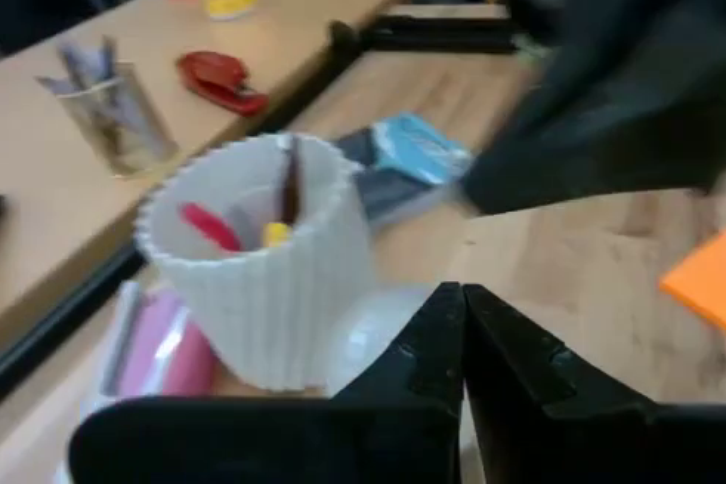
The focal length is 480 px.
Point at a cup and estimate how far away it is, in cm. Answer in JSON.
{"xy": [269, 298], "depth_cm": 23.9}
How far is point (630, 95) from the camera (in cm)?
12.7
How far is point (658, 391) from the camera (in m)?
0.27
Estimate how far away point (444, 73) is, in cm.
60.4
